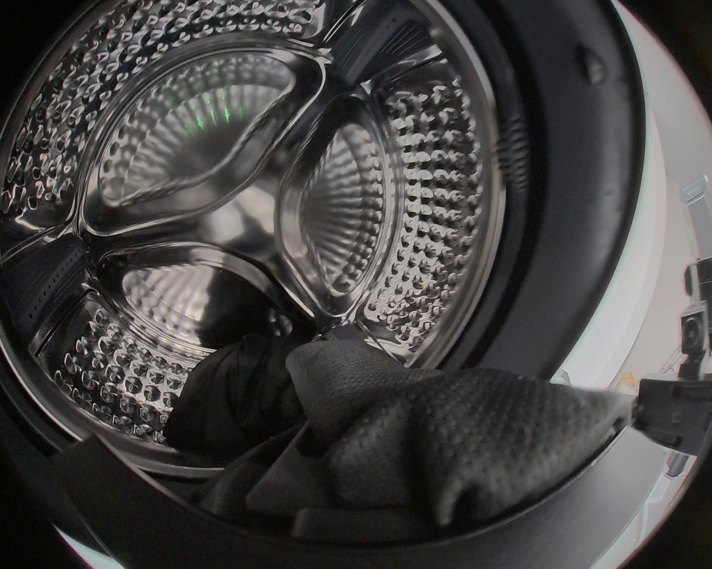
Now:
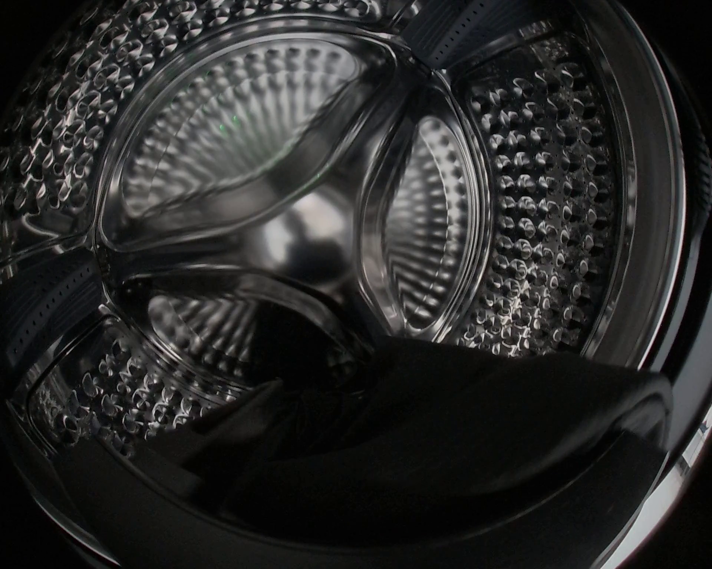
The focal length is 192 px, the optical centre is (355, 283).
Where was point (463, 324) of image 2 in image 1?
[377, 287]
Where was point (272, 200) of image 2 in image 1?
[221, 191]
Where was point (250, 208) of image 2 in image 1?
[204, 197]
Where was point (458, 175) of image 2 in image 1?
[375, 168]
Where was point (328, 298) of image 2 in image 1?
[263, 265]
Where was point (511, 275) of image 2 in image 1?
[413, 249]
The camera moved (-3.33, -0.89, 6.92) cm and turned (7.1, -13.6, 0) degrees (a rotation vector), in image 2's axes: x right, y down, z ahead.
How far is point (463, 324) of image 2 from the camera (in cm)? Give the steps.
Match in image 1: (377, 287)
Lens distortion: too large to triangulate
Estimated depth ≈ 26.6 cm
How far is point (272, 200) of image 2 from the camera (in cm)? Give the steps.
Match in image 1: (221, 191)
Lens distortion: too large to triangulate
Estimated depth ≈ 13.6 cm
